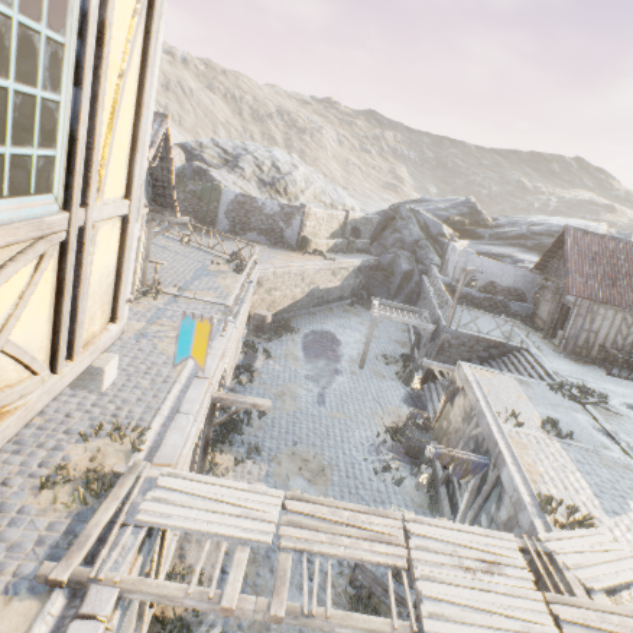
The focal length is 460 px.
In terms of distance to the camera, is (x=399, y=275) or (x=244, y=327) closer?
(x=244, y=327)

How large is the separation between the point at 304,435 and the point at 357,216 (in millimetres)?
25719

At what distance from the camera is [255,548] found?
11.5m

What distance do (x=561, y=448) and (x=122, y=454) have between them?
10.9 meters

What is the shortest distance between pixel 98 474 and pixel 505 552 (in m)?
6.79

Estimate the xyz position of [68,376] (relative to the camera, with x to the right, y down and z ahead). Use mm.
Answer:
(-1476, 354, 2954)

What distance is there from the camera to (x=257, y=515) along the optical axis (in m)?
7.51

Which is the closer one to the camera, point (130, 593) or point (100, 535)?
point (130, 593)

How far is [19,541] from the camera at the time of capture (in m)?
6.68

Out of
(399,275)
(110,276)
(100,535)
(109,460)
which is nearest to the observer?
(110,276)

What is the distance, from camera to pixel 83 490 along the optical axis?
7388mm

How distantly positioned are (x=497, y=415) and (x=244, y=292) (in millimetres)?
11360

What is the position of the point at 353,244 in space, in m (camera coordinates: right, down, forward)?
(3.20, -5.95, 37.77)

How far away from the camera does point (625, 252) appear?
22.2 meters

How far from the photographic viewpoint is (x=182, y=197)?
31.5 m

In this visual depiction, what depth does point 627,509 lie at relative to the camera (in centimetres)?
1015

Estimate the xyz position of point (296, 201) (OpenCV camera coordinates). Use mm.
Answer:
(-1451, -9646, 38537)

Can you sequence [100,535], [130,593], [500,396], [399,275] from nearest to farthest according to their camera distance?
[130,593]
[100,535]
[500,396]
[399,275]

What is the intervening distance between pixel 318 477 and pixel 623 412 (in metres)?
11.2

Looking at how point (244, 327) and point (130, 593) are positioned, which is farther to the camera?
point (244, 327)

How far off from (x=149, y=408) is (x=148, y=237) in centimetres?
814

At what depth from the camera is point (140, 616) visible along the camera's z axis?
27.0 feet

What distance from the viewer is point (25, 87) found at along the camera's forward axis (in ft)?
6.55
